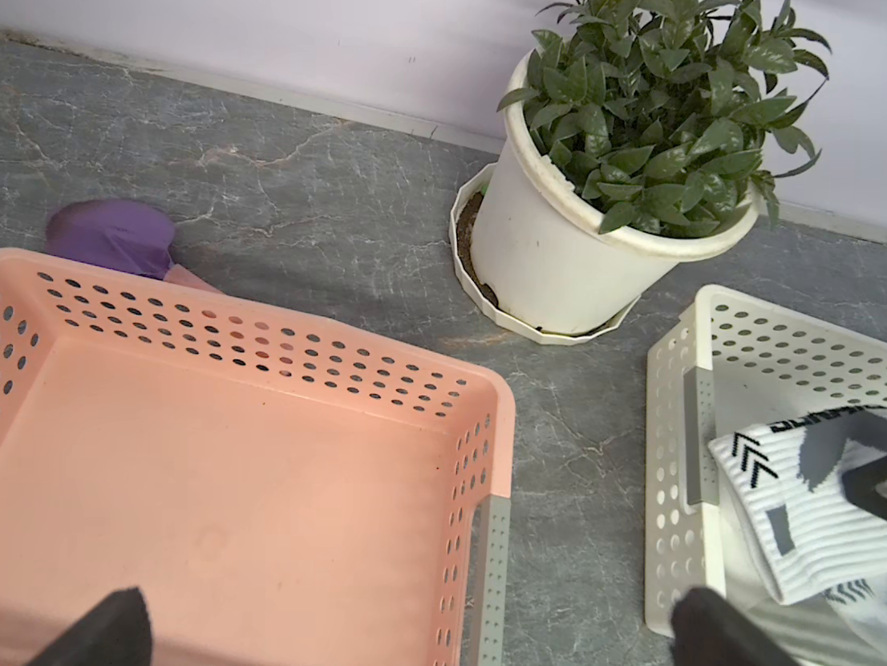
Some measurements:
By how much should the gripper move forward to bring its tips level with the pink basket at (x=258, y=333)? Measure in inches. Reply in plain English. Around 8.5 inches to go.
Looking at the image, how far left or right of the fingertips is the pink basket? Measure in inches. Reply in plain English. 3.2 inches left to line up with the pink basket.
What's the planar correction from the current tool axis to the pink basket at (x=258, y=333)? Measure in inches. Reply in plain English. The alignment correction needed for the pink basket at (x=258, y=333) in the end effector's frame is 3.2 inches left and 2.5 inches down.
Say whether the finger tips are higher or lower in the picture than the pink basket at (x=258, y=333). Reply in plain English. The finger tips are lower in the picture.
